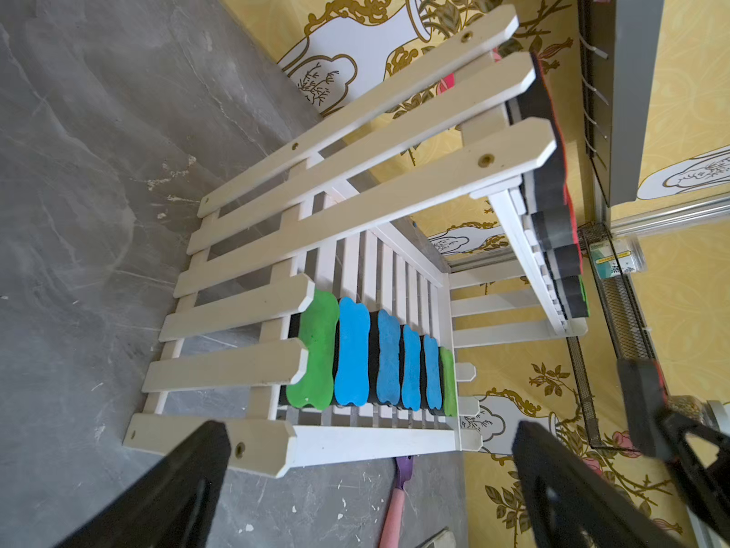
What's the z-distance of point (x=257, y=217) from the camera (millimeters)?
231 millimeters

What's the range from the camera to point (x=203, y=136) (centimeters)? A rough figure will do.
33 centimeters

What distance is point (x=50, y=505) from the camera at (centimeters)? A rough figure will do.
19 centimeters

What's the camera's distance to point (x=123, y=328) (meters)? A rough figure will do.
0.24 meters

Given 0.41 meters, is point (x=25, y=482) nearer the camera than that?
Yes

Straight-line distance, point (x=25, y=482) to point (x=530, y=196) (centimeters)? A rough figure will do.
32 centimeters

